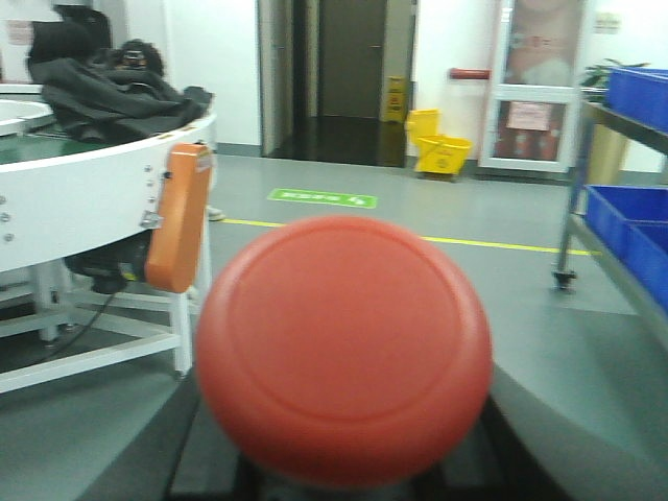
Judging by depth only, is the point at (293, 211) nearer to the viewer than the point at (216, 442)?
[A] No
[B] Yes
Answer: [A]
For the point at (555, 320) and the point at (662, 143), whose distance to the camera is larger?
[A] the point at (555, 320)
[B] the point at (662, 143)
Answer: [A]
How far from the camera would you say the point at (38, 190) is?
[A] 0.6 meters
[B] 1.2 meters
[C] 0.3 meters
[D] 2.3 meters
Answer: [B]
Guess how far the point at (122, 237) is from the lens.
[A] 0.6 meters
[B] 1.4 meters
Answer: [B]
